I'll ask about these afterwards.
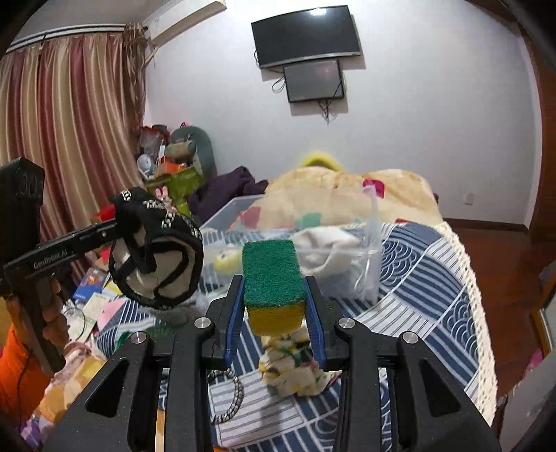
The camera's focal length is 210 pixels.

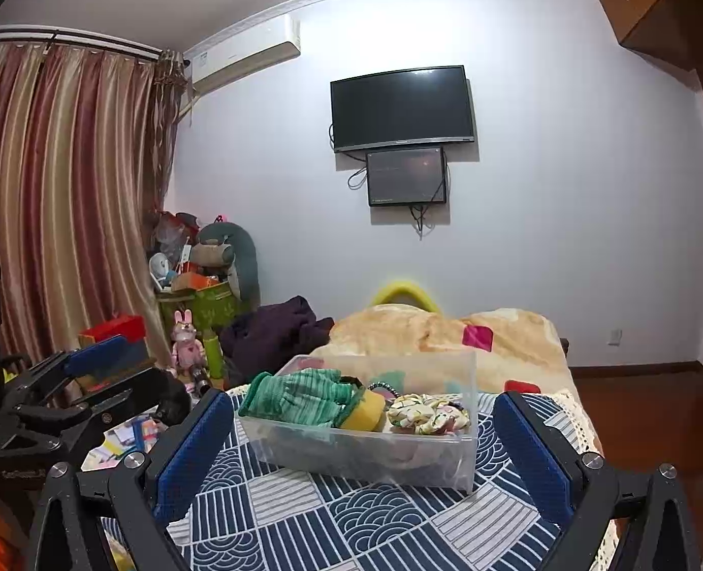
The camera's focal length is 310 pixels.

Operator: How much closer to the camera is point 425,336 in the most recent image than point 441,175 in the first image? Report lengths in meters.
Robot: 0.360 meters
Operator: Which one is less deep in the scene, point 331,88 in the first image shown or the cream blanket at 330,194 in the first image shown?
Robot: The cream blanket at 330,194 in the first image shown
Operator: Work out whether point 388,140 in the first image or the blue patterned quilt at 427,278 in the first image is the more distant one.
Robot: Point 388,140 in the first image
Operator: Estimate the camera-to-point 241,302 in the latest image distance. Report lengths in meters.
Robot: 1.804 meters
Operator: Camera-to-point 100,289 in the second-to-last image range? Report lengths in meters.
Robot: 0.689 meters
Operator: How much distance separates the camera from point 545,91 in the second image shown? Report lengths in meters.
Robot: 1.185 meters
